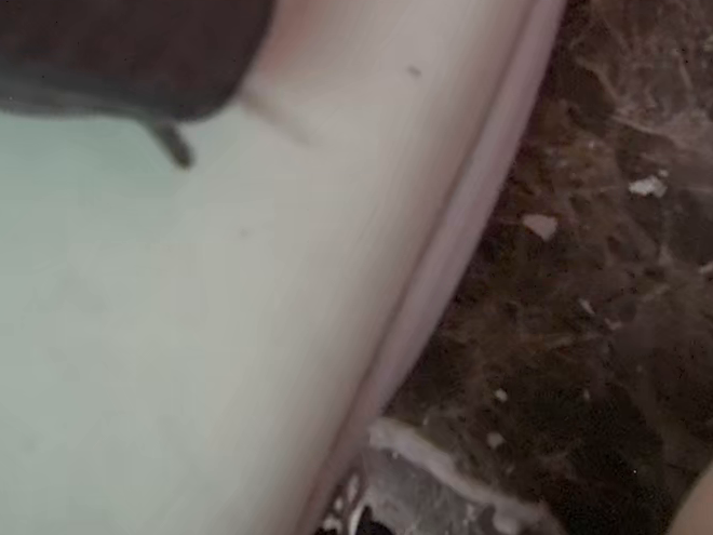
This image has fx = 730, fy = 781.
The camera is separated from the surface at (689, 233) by 133 millimeters.
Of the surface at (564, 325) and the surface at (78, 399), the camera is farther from the surface at (564, 325).
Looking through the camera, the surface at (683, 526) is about 93 millimeters away.
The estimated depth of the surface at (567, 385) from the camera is 137 millimeters.
